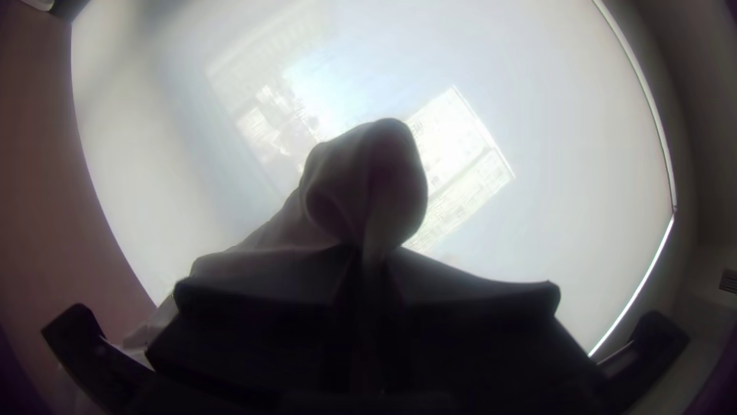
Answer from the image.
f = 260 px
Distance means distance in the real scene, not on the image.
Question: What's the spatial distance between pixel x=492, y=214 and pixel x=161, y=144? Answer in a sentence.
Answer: In the real scene, pixel x=492, y=214 and pixel x=161, y=144 are separated by 24.9 inches, point to point.

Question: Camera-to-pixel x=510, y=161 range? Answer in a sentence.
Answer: The distance between the lens and pixel x=510, y=161 is 17.5 inches.

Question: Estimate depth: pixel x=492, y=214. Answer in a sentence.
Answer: The photo places pixel x=492, y=214 at a depth of 17.4 inches.

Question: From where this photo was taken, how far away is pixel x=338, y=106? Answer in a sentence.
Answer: Pixel x=338, y=106 appears at a camera distance of 16.9 inches.

